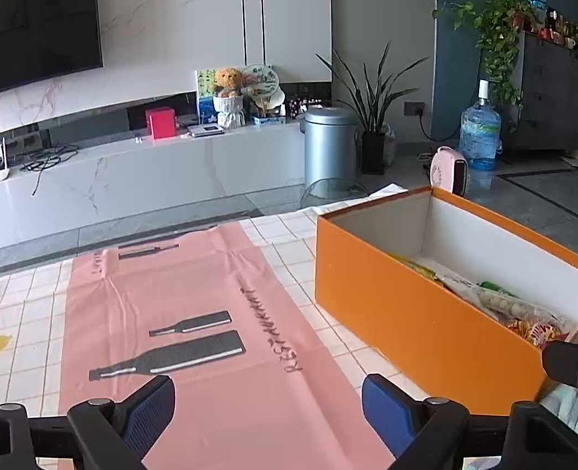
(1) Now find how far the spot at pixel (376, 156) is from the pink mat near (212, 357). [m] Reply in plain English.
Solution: 1.94 metres
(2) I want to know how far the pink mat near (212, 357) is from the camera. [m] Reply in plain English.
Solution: Somewhere near 0.40 metres.
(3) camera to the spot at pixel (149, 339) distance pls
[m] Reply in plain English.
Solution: Roughly 0.43 metres.
